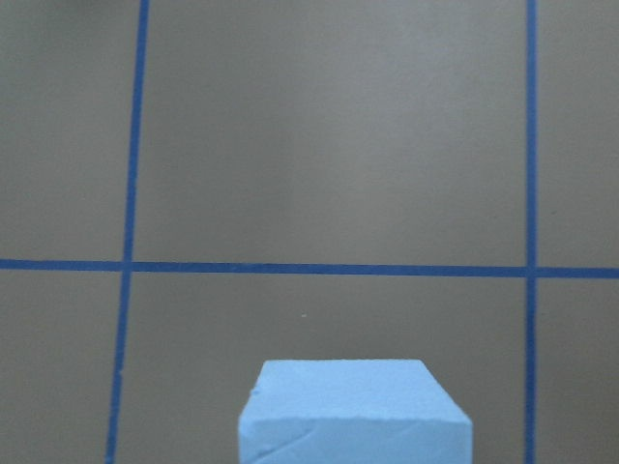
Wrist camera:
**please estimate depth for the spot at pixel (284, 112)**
47 centimeters

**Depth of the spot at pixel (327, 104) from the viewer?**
47 centimeters

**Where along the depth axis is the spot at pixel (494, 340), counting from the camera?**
44 centimeters

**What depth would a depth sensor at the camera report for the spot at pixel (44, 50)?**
48 centimeters

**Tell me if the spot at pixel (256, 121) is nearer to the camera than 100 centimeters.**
Yep

